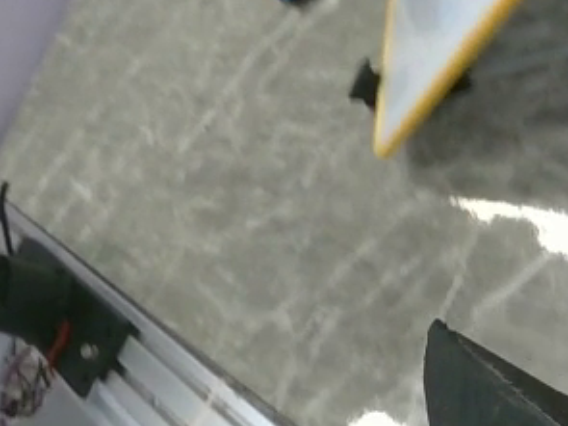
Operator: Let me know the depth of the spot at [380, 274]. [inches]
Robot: approximately 17 in
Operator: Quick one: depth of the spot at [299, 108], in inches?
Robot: approximately 21 in
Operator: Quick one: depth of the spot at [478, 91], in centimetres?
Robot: approximately 44 cm
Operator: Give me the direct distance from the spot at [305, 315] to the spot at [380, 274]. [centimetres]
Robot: approximately 6 cm
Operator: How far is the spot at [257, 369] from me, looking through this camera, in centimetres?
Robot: approximately 48 cm
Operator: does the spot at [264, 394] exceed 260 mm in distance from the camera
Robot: yes
